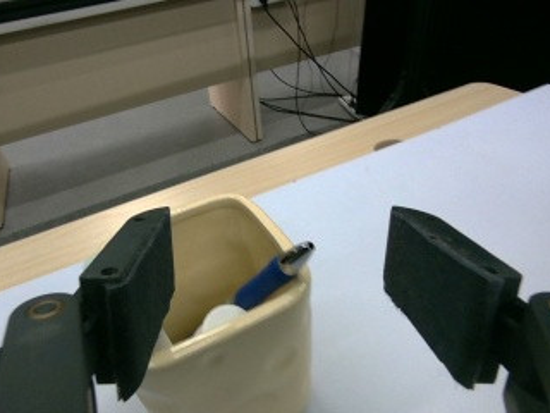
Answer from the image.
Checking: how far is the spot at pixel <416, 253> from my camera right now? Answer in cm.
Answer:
Somewhere near 9.0 cm.
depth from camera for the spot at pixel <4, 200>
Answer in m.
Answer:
Roughly 1.561 m.
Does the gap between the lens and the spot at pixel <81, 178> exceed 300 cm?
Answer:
no
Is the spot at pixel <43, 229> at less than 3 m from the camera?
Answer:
yes
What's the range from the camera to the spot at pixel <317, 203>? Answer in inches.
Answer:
14.4 in or so.
